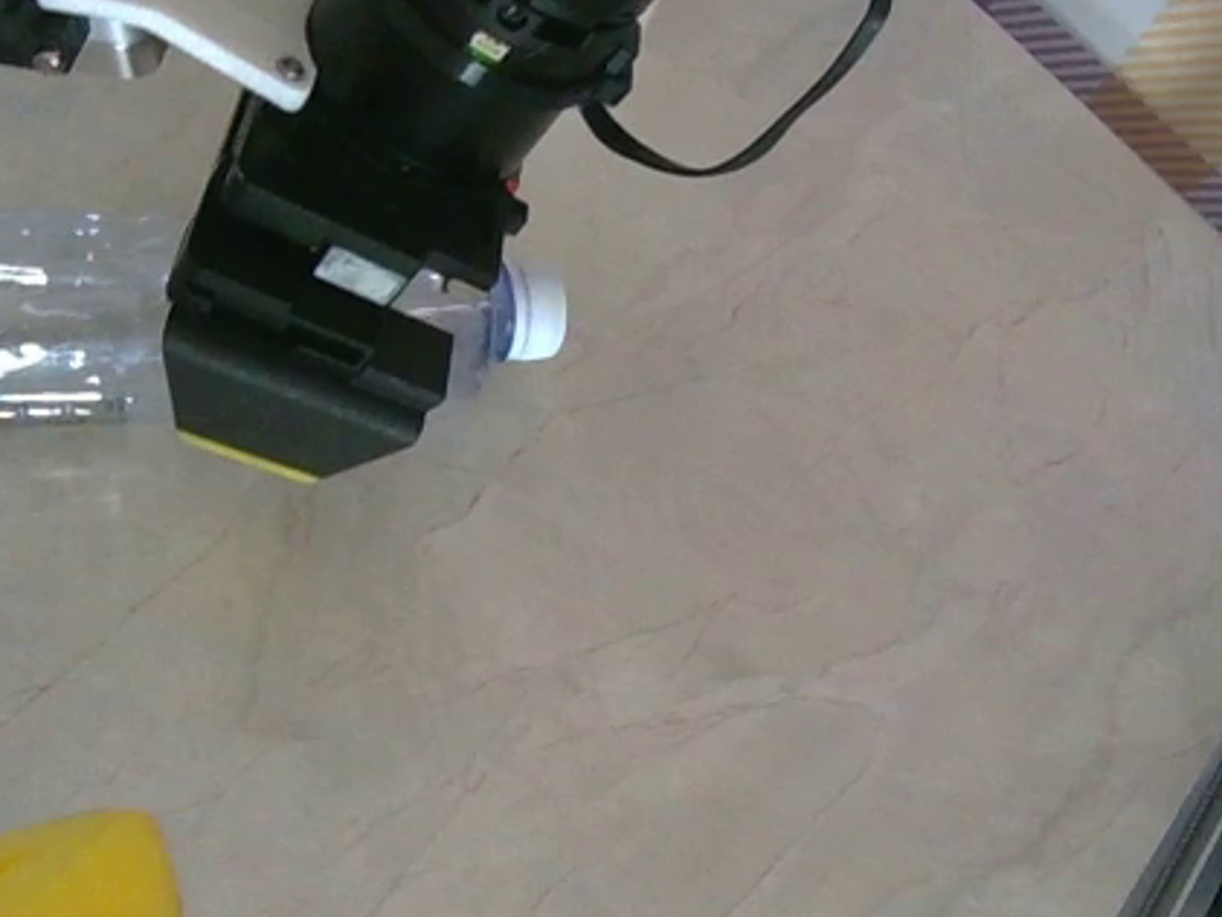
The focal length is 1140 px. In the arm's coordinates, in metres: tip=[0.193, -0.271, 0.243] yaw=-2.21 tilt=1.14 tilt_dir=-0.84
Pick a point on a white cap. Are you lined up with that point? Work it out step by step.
White cap: at (541, 306)
Where the gripper would land, going straight down: below the image
Gap right in the image ≈ 0.011 m
Gap up in the image ≈ 0.220 m
Image right, in the arm's axes = (cos(yaw), sin(yaw)) = (cos(-2.21), sin(-2.21)) = (-0.597, -0.803)
Image up, in the arm's axes = (-sin(yaw), cos(yaw)) = (0.803, -0.597)
Move = gap right × image right + gap up × image up = 0.011 × (-0.597, -0.803) + 0.220 × (0.803, -0.597) = (0.170, -0.140) m
Goal = tip + move = (0.193, -0.271) + (0.170, -0.140) = (0.363, -0.411) m
Distance to move = √(0.170² + (-0.140)²) = 0.220 m
Lined up (within 0.02 m)? 0.220 ≥ 0.02, so no
